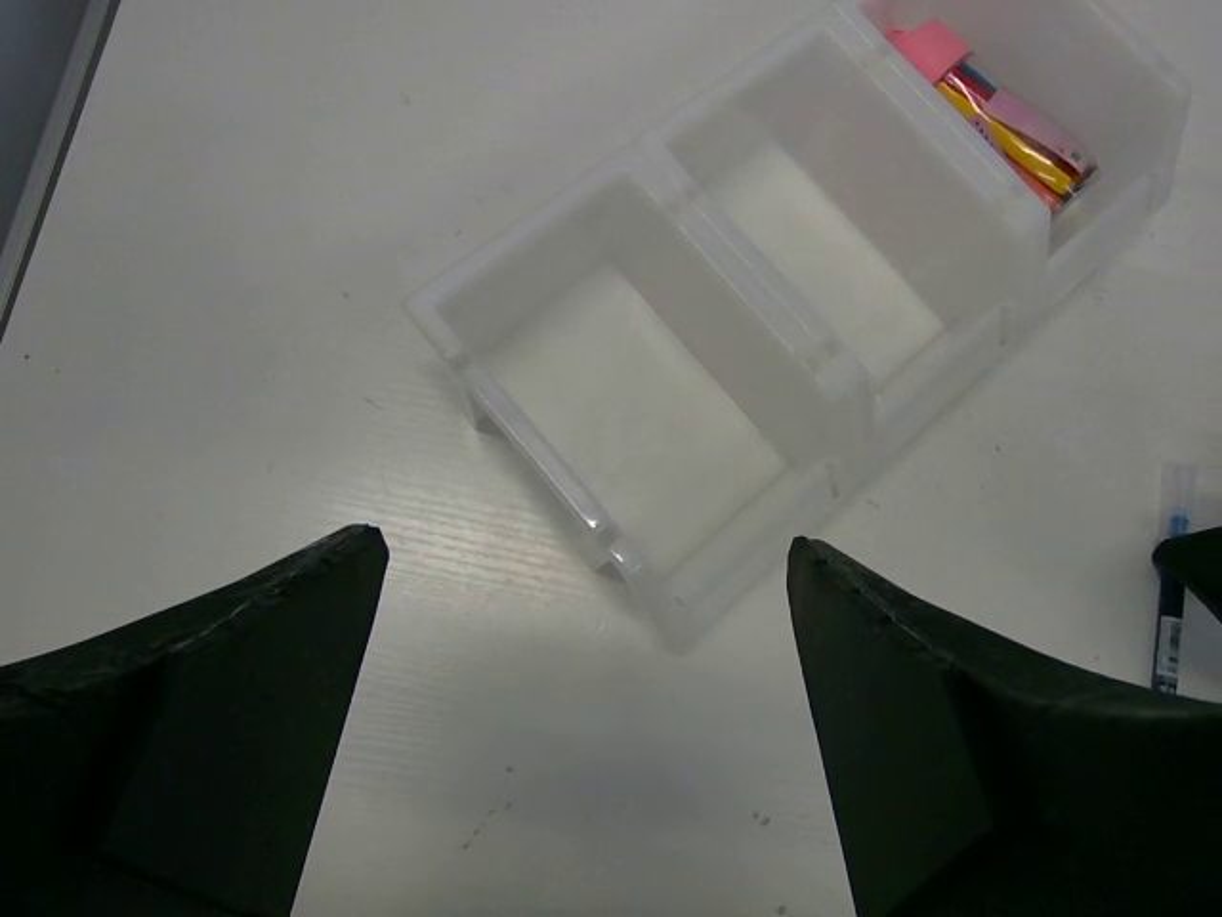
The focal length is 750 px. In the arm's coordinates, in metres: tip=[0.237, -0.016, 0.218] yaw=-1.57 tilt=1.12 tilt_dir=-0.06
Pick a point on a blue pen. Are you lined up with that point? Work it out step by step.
Blue pen: pixel (1173, 612)
Spot straight below the gripper: (545, 603)
Offset right in the picture ≈ 0.323 m
Offset up in the picture ≈ -0.001 m
Picture right, in the arm's axes = (cos(yaw), sin(yaw)) = (cos(-1.57), sin(-1.57)) = (0.001, -1.000)
Picture up, in the arm's axes = (-sin(yaw), cos(yaw)) = (1.000, 0.001)
Move = offset right · picture right + offset up · picture up = 0.323 · (0.001, -1.000) + (-0.001) · (1.000, 0.001) = (-0.001, -0.323) m
Target = tip + move = (0.237, -0.016) + (-0.001, -0.323) = (0.236, -0.339) m
Distance to move = √((-0.001)² + (-0.323)²) = 0.323 m
Lined up (within 0.02 m)? 0.323 ≥ 0.02, so no
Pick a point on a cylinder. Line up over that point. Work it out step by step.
Cylinder: pixel (1003, 115)
Spot straight below the gripper: (545, 603)
Offset right in the picture ≈ 0.226 m
Offset up in the picture ≈ 0.248 m
Picture right, in the arm's axes = (cos(yaw), sin(yaw)) = (cos(-1.57), sin(-1.57)) = (0.001, -1.000)
Picture up, in the arm's axes = (-sin(yaw), cos(yaw)) = (1.000, 0.001)
Move = offset right · picture right + offset up · picture up = 0.226 · (0.001, -1.000) + 0.248 · (1.000, 0.001) = (0.248, -0.226) m
Target = tip + move = (0.237, -0.016) + (0.248, -0.226) = (0.485, -0.242) m
Distance to move = √(0.248² + (-0.226)²) = 0.336 m
Lined up before moving (within 0.02 m)? 0.336 ≥ 0.02, so no
